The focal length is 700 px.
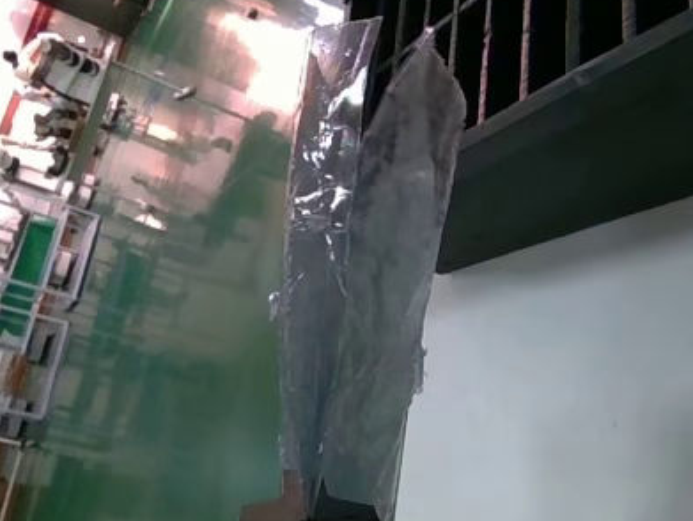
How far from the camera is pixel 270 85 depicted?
390.6 cm

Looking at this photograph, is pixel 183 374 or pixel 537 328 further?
pixel 183 374

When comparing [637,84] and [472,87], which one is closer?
[637,84]

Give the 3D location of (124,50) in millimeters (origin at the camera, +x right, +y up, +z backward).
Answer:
(-2641, 2508, -8004)

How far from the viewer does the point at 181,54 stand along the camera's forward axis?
19.401 feet

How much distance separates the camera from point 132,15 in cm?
726.9

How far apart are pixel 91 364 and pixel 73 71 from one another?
7.817 ft

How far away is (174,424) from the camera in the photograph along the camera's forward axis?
361.5cm

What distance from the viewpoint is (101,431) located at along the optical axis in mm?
4668

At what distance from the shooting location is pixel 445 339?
0.650 m

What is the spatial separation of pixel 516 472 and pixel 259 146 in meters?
3.397

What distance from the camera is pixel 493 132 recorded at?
17.35 inches

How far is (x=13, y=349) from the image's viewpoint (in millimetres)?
5962

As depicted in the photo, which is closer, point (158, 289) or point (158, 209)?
point (158, 289)

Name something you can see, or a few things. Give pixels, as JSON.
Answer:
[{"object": "packaging", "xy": [362, 279]}]

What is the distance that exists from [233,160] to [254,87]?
1.523ft

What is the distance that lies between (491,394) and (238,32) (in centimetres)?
452.4

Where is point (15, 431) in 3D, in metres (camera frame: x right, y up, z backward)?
(-2.997, -1.551, -6.056)
